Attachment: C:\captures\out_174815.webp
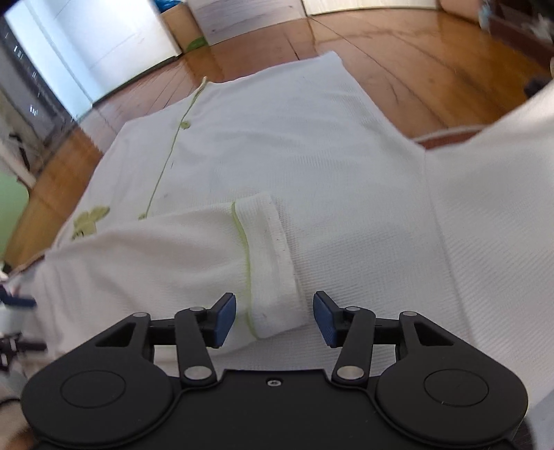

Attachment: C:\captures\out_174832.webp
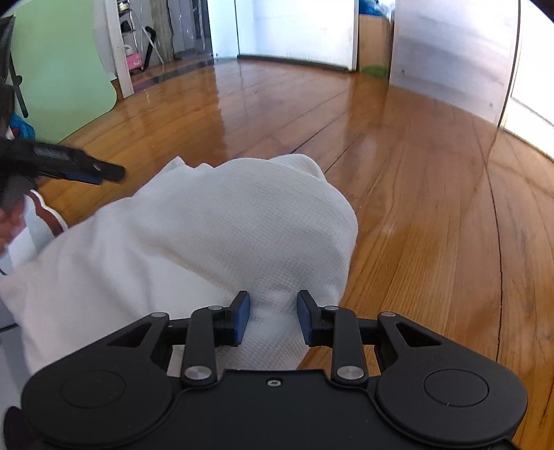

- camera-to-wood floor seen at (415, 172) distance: 15.5 inches
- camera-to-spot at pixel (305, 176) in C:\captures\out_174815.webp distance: 9.3 inches
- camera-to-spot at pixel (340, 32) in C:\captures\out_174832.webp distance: 29.3 inches
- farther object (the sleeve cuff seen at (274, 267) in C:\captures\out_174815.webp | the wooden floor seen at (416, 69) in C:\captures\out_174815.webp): the wooden floor
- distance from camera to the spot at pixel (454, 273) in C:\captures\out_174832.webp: 10.0 inches
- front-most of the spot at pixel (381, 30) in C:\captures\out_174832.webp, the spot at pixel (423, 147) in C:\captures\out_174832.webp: the spot at pixel (423, 147) in C:\captures\out_174832.webp
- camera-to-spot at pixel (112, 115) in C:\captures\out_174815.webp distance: 29.4 inches
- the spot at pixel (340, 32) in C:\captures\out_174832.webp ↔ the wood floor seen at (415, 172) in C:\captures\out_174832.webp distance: 31.0 inches
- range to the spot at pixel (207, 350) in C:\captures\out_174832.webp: 2.7 inches
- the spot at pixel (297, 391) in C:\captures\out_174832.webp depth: 2.1 inches
